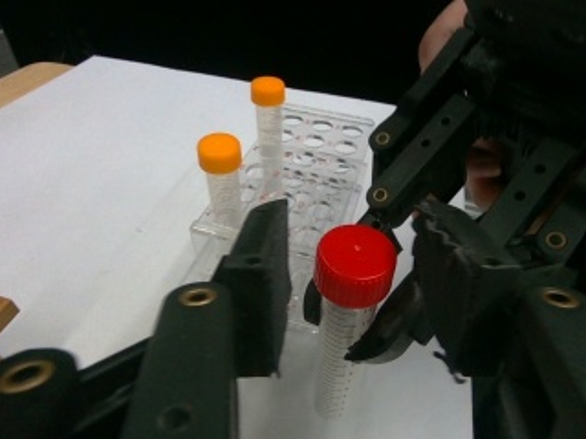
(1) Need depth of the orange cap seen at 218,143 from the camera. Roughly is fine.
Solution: ~8 in
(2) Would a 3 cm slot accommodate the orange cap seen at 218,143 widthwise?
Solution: yes
